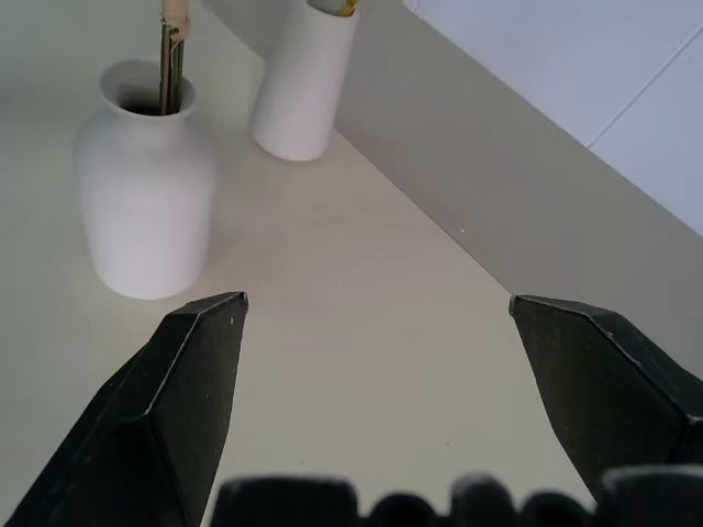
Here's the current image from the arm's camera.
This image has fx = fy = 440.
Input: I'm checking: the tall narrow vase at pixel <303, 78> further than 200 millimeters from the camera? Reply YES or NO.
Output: YES
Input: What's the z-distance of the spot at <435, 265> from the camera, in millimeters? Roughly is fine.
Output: 447
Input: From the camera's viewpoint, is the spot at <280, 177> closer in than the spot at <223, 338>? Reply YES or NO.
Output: NO
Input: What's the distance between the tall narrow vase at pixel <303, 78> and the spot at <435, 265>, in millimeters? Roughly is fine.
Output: 219
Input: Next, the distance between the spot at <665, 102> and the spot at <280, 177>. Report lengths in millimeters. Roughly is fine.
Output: 562
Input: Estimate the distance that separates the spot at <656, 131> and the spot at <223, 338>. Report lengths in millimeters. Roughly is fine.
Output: 751
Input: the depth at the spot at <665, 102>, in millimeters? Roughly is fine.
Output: 607
